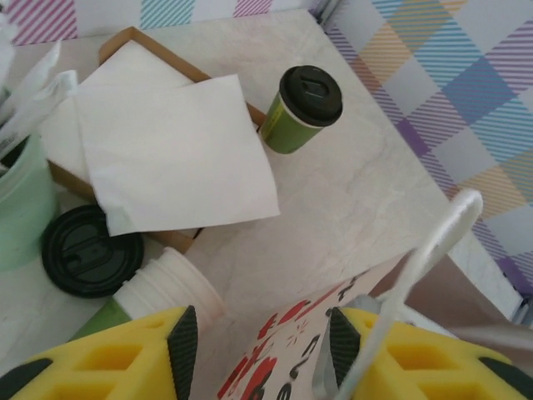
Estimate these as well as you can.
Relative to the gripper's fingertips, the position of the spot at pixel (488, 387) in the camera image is lower.
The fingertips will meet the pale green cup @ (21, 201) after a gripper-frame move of 174 mm left, 30 mm down and 142 mm forward.
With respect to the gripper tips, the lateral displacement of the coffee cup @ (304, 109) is 51 mm right.
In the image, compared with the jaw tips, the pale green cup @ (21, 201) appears higher.
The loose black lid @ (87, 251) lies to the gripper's left.
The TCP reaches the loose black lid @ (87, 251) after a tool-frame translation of 173 mm left, 114 mm down and 200 mm forward.
